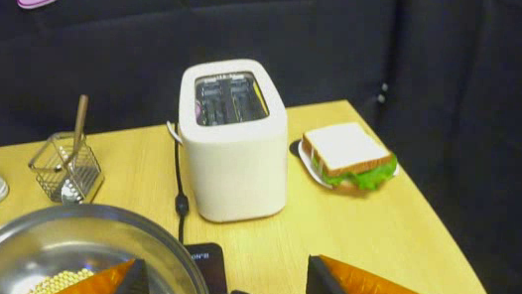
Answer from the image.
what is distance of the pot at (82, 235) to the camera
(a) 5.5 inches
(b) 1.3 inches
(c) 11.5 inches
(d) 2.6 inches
c
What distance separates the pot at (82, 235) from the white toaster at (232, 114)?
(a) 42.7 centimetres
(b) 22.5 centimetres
b
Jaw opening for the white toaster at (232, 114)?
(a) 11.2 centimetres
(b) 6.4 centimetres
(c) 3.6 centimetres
a
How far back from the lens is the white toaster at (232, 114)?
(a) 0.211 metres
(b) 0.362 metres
b
